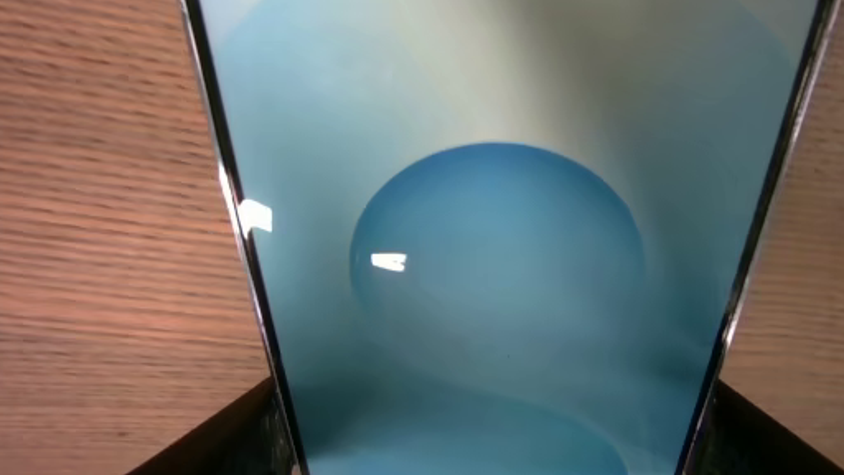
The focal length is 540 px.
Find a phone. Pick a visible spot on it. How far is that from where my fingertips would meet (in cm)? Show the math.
Where the fingertips would meet: at (493, 404), depth ≈ 9.5 cm
Phone: at (506, 89), depth ≈ 6.1 cm
Ahead = object depth − fingertip depth = 6.1 − 9.5 = -3.4 cm
Right of the fingertips ≈ 0.2 cm
Down from the fingertips ≈ -4.8 cm
Distance = √(ahead² + right² + down²) = √((-3.4)² + 0.2² + (-4.8)²) = 5.9 cm
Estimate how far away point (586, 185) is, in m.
0.067
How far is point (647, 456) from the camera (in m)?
0.088
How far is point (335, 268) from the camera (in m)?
0.070
